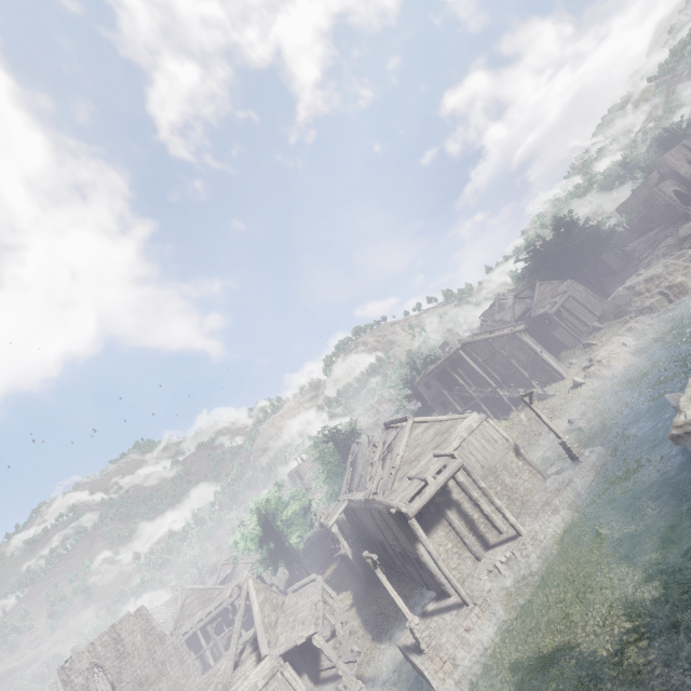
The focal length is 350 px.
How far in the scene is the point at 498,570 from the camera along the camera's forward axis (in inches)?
712

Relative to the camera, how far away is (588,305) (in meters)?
44.4

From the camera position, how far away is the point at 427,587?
20656 millimetres

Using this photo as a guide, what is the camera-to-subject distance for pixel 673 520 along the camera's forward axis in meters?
14.0

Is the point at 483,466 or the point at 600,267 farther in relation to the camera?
the point at 600,267

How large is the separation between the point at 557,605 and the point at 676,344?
2311 centimetres

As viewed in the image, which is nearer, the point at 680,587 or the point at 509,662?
the point at 680,587

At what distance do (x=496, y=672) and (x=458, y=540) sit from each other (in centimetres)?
616

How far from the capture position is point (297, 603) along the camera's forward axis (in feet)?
76.5

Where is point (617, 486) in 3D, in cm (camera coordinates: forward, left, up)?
(1833, -1440, -747)

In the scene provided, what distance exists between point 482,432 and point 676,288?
2787 centimetres

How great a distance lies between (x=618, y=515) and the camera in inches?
650

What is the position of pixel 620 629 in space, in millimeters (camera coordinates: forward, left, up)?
(11883, -9451, -9785)

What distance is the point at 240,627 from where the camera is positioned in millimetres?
20453

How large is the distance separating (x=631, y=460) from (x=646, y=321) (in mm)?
21817

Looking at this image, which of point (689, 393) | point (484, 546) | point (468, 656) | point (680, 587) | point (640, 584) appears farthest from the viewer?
point (484, 546)

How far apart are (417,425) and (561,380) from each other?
20.5 metres

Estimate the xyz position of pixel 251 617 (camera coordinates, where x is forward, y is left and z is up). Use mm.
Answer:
(40750, 11143, -32027)

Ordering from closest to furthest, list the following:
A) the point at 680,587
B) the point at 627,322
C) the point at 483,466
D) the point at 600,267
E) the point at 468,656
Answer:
the point at 680,587 < the point at 468,656 < the point at 483,466 < the point at 627,322 < the point at 600,267

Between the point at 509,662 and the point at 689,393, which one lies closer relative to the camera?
the point at 509,662

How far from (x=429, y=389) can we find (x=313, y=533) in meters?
24.9

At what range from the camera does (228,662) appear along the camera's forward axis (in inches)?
762

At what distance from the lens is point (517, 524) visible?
18781 millimetres
